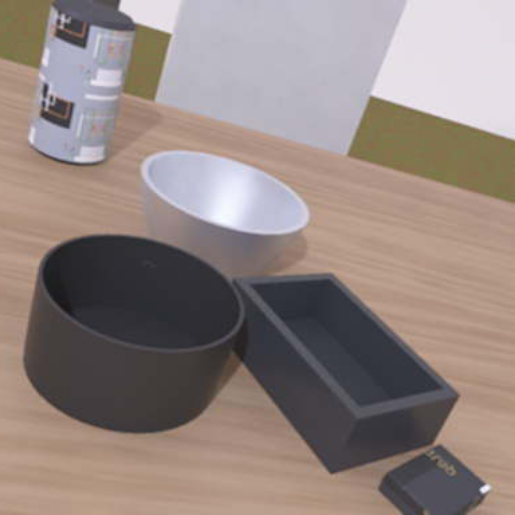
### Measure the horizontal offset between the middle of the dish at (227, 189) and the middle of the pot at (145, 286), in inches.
6.4

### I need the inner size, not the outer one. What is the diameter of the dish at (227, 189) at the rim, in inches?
4.6

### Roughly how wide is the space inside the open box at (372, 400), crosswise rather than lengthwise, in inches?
2.7

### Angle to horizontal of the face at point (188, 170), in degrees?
74

